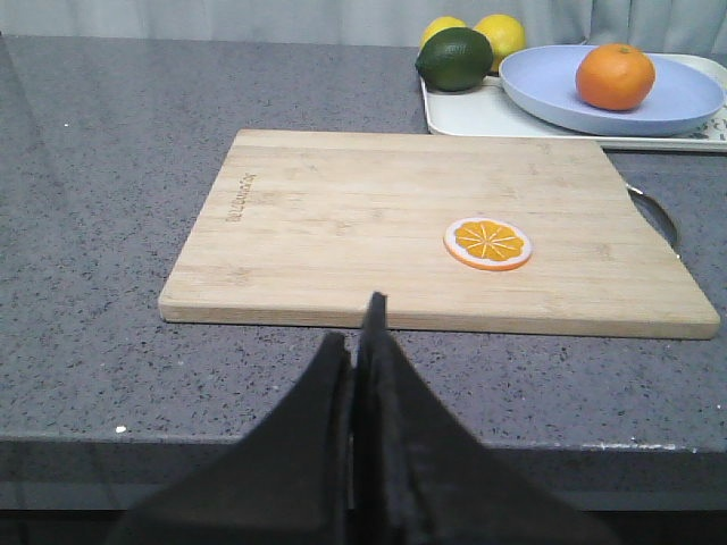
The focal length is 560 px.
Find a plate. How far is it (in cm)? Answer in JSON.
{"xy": [546, 86], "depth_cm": 65.6}
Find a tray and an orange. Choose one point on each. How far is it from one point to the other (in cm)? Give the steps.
Tray: at (454, 115), depth ≈ 59.6 cm
Orange: at (615, 76), depth ≈ 55.2 cm
Difference in the image plane ≈ 15.2 cm
Depth difference = 59.6 - 55.2 = 4.4 cm
Straight-line distance = √(difference in the image plane² + depth difference²) = √(15.2² + 4.4²) = 15.8 cm
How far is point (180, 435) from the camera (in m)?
0.274
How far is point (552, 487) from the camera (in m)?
0.291
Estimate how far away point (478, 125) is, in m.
0.576
